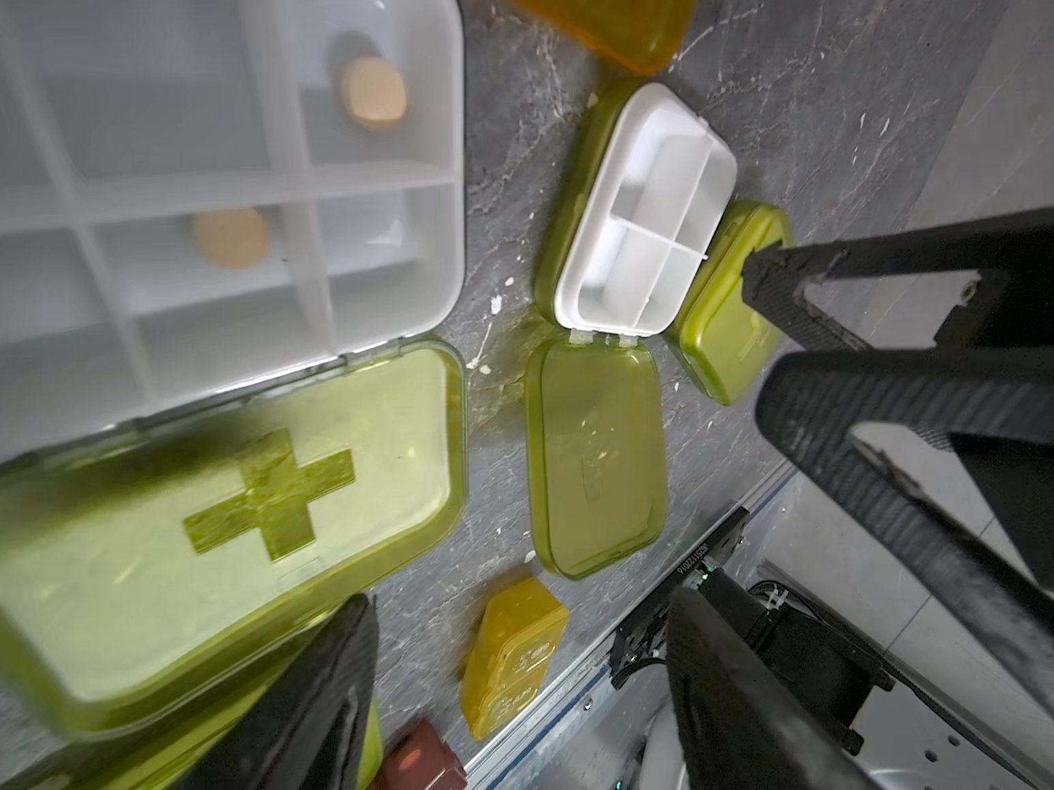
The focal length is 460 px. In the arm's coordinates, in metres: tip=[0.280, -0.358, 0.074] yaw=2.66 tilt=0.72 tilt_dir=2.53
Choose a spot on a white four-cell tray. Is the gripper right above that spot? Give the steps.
White four-cell tray: at (85, 108)
Going straight down, the gripper lands at: (394, 470)
Offset right in the image ≈ -0.035 m
Offset up in the image ≈ 0.088 m
Image right, in the arm's axes = (cos(yaw), sin(yaw)) = (cos(2.66), sin(2.66)) = (-0.886, 0.463)
Image up, in the arm's axes = (-sin(yaw), cos(yaw)) = (-0.463, -0.886)
Move = offset right × image right + offset up × image up = -0.035 × (-0.886, 0.463) + 0.088 × (-0.463, -0.886) = (-0.010, -0.094) m
New position = tip + move = (0.280, -0.358) + (-0.010, -0.094) = (0.270, -0.452) m
Length of the move = √((-0.010)² + (-0.094)²) = 0.095 m
Lined up (within 0.02 m)? 0.095 ≥ 0.02, so no
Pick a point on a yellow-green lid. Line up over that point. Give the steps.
Yellow-green lid: at (126, 567)
Going straight down, the gripper lands at: (394, 470)
Offset right in the image ≈ -0.058 m
Offset up in the image ≈ 0.008 m, after correcting for the viewing angle (in raw pixels, the point is below the landing spot)
Image right, in the arm's axes = (cos(yaw), sin(yaw)) = (cos(2.66), sin(2.66)) = (-0.886, 0.463)
Image up, in the arm's axes = (-sin(yaw), cos(yaw)) = (-0.463, -0.886)
Move = offset right × image right + offset up × image up = -0.058 × (-0.886, 0.463) + 0.008 × (-0.463, -0.886) = (0.048, -0.034) m
New position = tip + move = (0.280, -0.358) + (0.048, -0.034) = (0.328, -0.392) m
Length of the move = √(0.048² + (-0.034)²) = 0.059 m
Lined up to begin with (within 0.02 m)? 0.059 ≥ 0.02, so no
